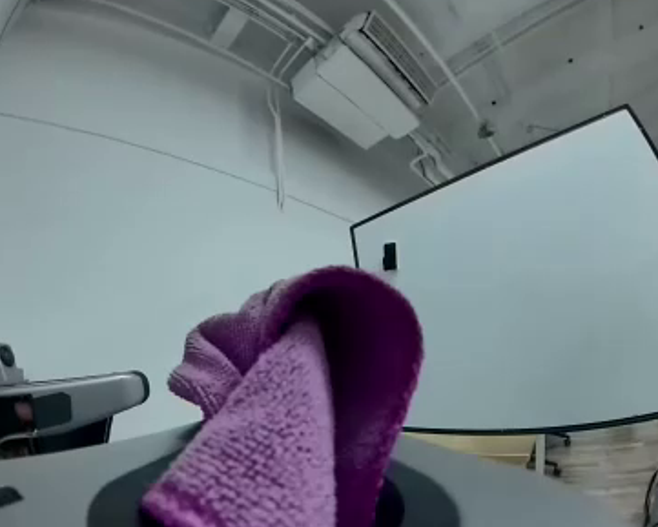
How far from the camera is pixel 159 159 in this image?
1154 millimetres

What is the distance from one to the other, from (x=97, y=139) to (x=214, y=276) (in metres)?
0.858

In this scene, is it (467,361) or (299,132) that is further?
(299,132)

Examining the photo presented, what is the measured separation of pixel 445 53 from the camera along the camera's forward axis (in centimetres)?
210.1

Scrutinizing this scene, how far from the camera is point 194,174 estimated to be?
127.9cm

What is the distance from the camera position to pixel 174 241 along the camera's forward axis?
1.091 meters

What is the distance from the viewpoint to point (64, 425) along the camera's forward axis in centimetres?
10.2

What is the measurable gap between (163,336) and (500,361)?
1199mm

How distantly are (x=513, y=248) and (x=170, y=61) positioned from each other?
211.2 centimetres

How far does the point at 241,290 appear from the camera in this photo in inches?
49.91

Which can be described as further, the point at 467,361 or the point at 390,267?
the point at 390,267

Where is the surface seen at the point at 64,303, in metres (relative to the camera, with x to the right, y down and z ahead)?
(-0.915, 0.127, 0.692)

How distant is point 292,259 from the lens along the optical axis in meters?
1.589

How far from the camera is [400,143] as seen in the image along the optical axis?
300.7 centimetres

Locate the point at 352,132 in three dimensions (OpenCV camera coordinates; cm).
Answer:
(21.4, -108.5, 220.1)

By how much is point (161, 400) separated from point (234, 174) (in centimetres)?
121.9

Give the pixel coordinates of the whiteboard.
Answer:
(562, 301)

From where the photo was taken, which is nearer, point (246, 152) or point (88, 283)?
point (88, 283)
